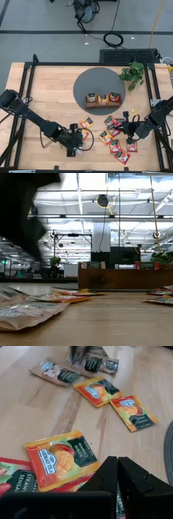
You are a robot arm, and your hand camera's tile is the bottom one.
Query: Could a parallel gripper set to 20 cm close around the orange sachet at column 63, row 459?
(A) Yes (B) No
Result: (A) Yes
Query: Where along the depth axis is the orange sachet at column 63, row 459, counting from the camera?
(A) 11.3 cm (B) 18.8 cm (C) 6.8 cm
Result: (B) 18.8 cm
